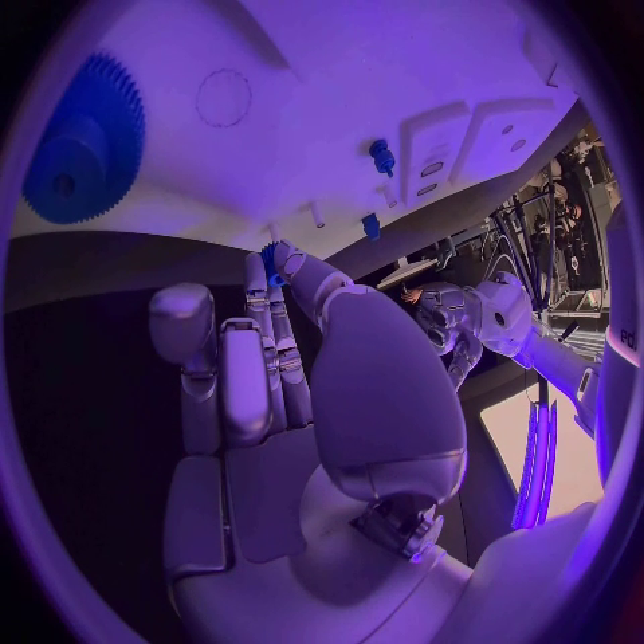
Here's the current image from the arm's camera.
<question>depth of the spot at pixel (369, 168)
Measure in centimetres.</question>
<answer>I'd say 12.1 cm.</answer>
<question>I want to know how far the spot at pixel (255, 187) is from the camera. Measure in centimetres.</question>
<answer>10.1 cm or so.</answer>
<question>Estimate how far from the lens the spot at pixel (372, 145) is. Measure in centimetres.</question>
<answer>It's roughly 9.8 cm from the lens.</answer>
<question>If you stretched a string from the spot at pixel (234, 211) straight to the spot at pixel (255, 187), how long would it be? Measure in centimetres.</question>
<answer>About 2.4 cm, straight-line.</answer>
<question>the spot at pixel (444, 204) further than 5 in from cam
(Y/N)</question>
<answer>Y</answer>
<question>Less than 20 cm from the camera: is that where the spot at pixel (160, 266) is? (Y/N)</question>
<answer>Y</answer>
